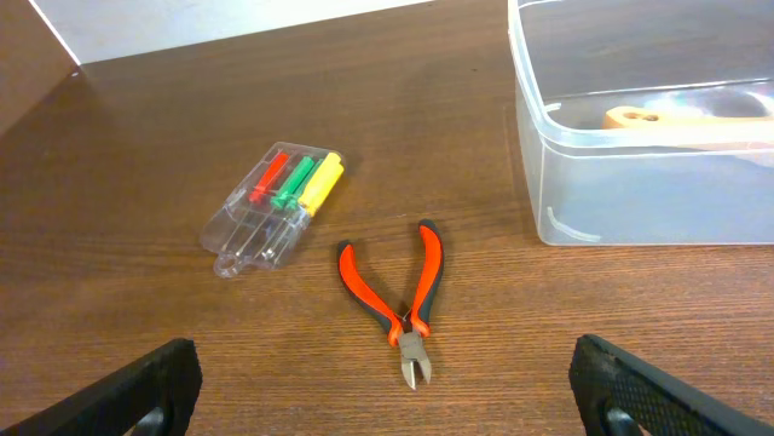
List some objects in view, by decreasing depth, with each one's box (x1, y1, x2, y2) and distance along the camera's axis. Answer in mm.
- clear plastic screwdriver case: [201, 143, 345, 277], 304 mm
- beige wooden object: [602, 107, 774, 167], 289 mm
- clear plastic bin: [509, 0, 774, 245], 278 mm
- red and black pliers: [337, 219, 444, 389], 217 mm

